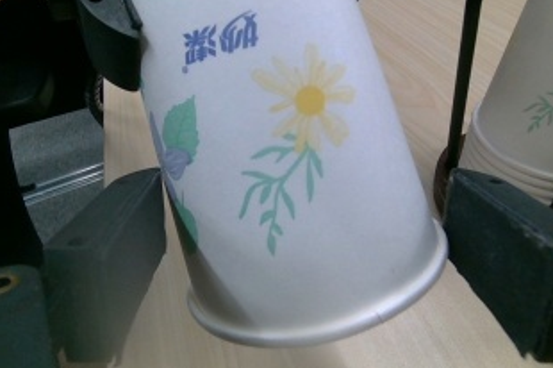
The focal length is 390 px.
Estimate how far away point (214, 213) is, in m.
0.082
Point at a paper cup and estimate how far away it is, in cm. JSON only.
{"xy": [314, 245], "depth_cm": 7.8}
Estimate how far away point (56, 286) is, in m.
0.061
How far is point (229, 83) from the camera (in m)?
0.077
